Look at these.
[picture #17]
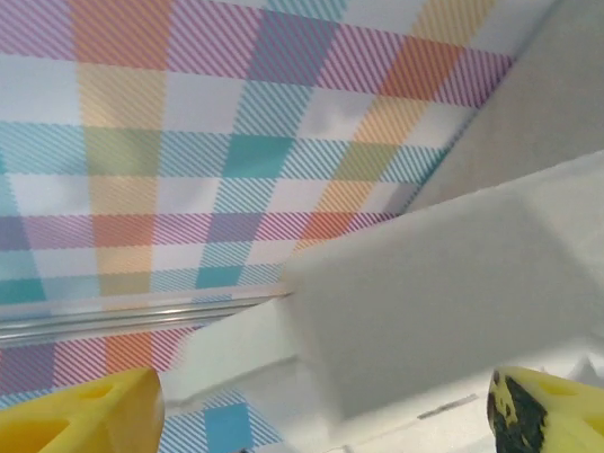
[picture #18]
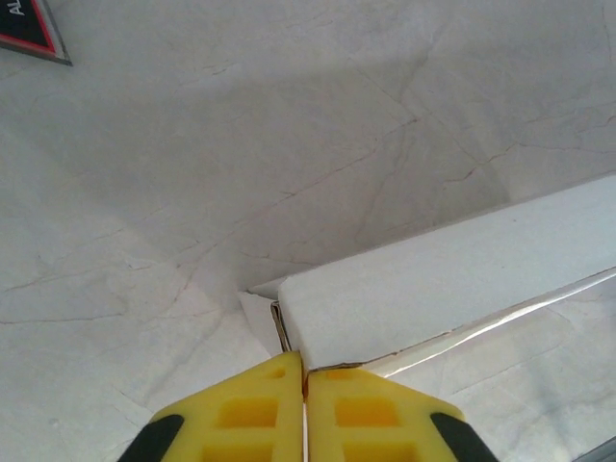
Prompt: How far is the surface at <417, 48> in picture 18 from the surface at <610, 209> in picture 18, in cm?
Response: About 16.1 centimetres

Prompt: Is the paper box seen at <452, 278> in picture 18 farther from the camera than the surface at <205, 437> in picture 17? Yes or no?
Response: No

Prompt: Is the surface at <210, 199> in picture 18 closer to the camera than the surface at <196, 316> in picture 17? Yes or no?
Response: Yes

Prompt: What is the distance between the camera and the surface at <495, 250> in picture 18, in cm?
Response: About 12.0 centimetres

